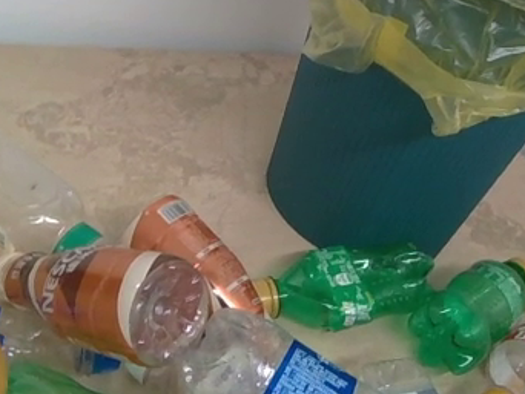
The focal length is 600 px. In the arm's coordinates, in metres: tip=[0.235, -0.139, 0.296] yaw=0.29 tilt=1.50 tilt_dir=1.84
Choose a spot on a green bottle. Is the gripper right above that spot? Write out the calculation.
Green bottle: at (468, 318)
Going straight down, the gripper lands: below the picture
Gap right in the picture: about 0.220 m
Gap up in the picture: about 0.256 m
Picture right, in the arm's axes = (cos(yaw), sin(yaw)) = (cos(0.29), sin(0.29)) = (0.958, 0.286)
Picture up, in the arm's axes = (-sin(yaw), cos(yaw)) = (-0.286, 0.958)
Move = gap right * picture right + gap up * picture up = 0.220 * (0.958, 0.286) + 0.256 * (-0.286, 0.958) = (0.138, 0.308) m
New position = tip + move = (0.235, -0.139) + (0.138, 0.308) = (0.373, 0.169) m
Distance to move = sqrt(0.138^2 + 0.308^2) = 0.338 m
Lined up (within 0.02 m)? 0.338 >= 0.02, so no
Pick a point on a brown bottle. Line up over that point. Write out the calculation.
Brown bottle: at (171, 227)
Going straight down, the gripper lands: below the picture
Gap right in the picture: about -0.017 m
Gap up in the picture: about 0.266 m
Picture right, in the arm's axes = (cos(yaw), sin(yaw)) = (cos(0.29), sin(0.29)) = (0.958, 0.286)
Picture up, in the arm's axes = (-sin(yaw), cos(yaw)) = (-0.286, 0.958)
Move = gap right * picture right + gap up * picture up = -0.017 * (0.958, 0.286) + 0.266 * (-0.286, 0.958) = (-0.092, 0.250) m
New position = tip + move = (0.235, -0.139) + (-0.092, 0.250) = (0.143, 0.111) m
Distance to move = sqrt((-0.092)^2 + 0.250^2) = 0.266 m
Lined up already (within 0.02 m)? 0.266 >= 0.02, so no
